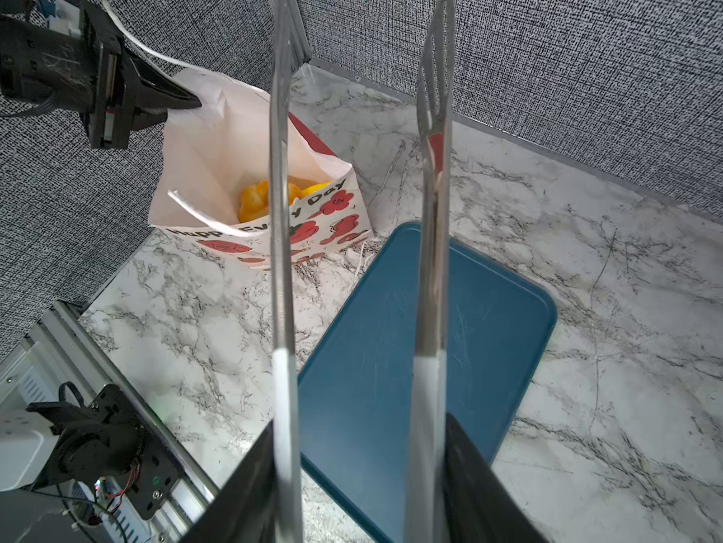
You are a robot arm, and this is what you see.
1. Give the along-axis distance from the fingertip plane to the blue tray at (357, 374).
27.3 cm
2. Find the left/right offset of the blue tray at (357, 374) relative to the tips of the gripper.
left: 0.6 cm
